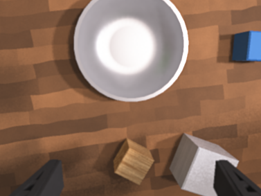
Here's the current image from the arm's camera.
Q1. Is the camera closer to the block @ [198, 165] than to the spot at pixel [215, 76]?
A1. Yes.

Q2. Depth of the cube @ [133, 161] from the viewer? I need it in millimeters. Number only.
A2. 207

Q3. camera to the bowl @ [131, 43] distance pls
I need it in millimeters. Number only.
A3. 212

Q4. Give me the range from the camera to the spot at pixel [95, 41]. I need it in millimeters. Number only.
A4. 205

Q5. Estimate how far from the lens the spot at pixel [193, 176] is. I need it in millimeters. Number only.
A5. 200

